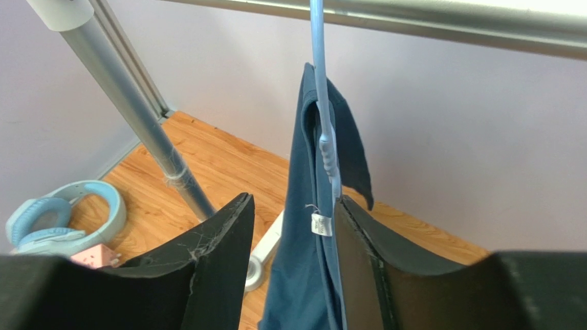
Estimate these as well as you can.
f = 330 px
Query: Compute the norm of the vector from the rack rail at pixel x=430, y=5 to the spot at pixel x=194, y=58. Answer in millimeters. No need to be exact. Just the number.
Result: 646
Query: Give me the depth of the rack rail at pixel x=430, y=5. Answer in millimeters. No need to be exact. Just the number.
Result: 89
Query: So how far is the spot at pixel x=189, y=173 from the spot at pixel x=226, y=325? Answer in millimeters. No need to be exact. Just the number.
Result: 251
